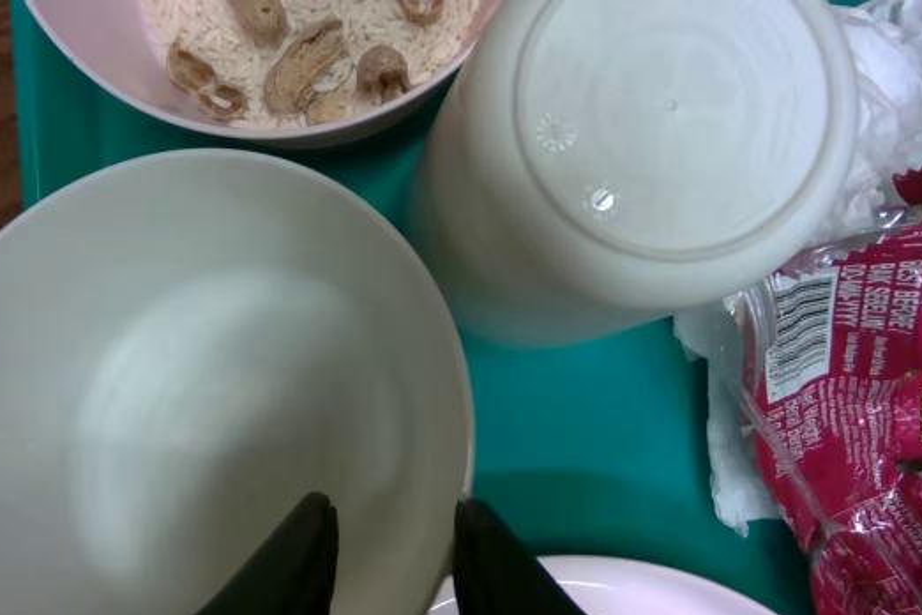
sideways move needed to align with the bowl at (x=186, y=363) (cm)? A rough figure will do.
left by 5

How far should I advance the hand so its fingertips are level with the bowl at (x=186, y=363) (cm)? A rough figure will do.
5

